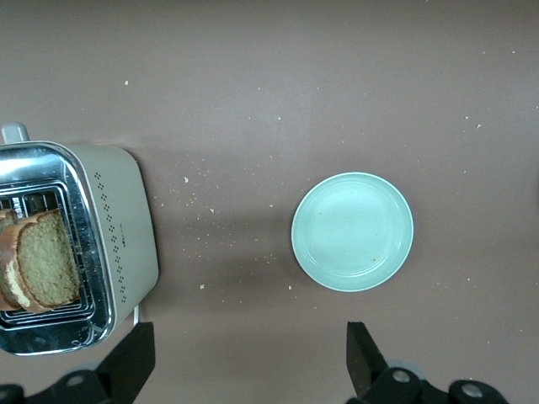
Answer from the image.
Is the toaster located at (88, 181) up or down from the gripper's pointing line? up
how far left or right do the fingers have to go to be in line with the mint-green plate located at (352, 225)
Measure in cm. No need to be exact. right 14cm
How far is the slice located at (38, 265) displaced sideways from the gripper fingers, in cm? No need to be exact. left 24cm
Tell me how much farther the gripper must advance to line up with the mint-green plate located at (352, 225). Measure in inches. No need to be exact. 15in
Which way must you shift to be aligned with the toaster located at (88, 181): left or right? left
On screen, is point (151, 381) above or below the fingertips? below
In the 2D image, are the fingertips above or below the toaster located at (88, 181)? below
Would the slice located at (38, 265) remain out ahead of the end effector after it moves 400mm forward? nope
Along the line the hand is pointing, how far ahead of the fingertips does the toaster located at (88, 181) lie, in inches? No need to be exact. 8in
